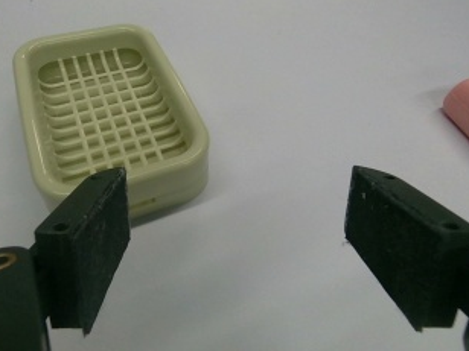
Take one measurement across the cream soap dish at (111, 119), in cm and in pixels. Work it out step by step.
Actual size ≈ 8.5 cm
Edge pixels: (27, 138), (196, 109)
Size in pixels = √((196 - 27)² + (138 - 109)²) = 171 px
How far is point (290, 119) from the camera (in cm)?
22.2
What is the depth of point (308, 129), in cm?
21.7
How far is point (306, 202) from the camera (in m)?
0.185
